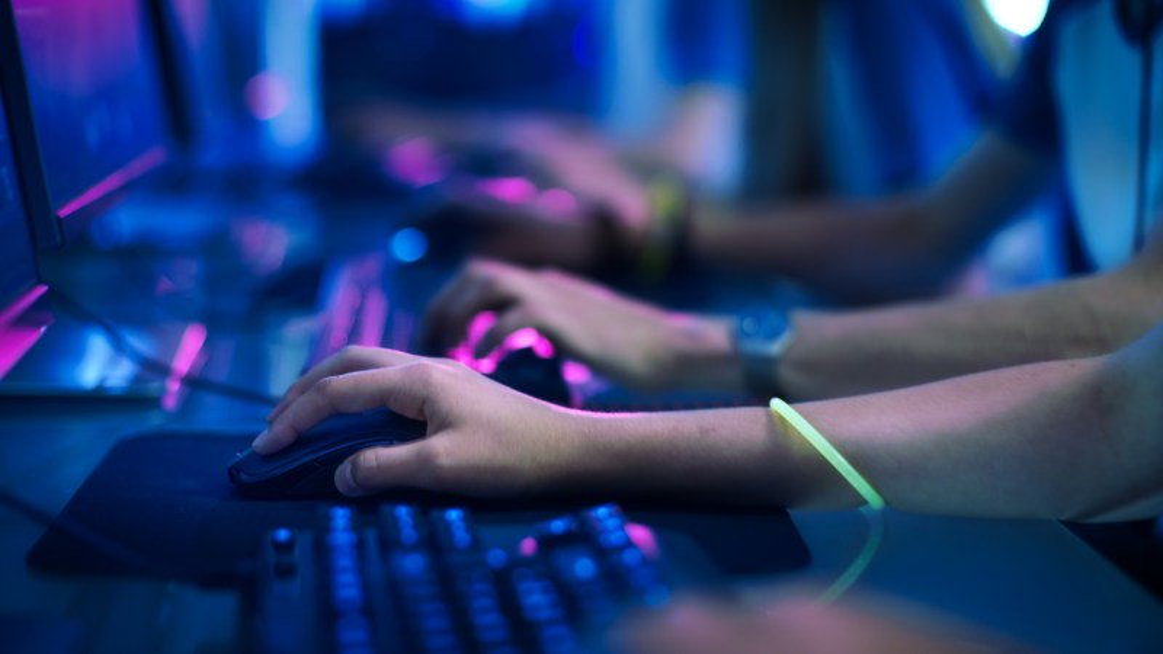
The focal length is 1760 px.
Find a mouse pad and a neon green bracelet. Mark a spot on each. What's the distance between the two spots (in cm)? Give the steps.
Mouse pad: at (226, 525), depth ≈ 93.1 cm
Neon green bracelet: at (826, 451), depth ≈ 96.7 cm
Gap across the image ≈ 32.5 cm
Depth gap = 96.7 − 93.1 = 3.6 cm
Distance = √(gap across the image² + depth gap²) = √(32.5² + 3.6²) = 32.7 cm
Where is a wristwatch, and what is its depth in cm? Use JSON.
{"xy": [762, 349], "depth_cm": 126.1}
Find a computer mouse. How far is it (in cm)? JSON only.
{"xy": [319, 454], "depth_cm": 95.9}
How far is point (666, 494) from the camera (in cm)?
97.3
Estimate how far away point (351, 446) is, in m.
0.958
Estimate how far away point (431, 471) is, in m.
0.940
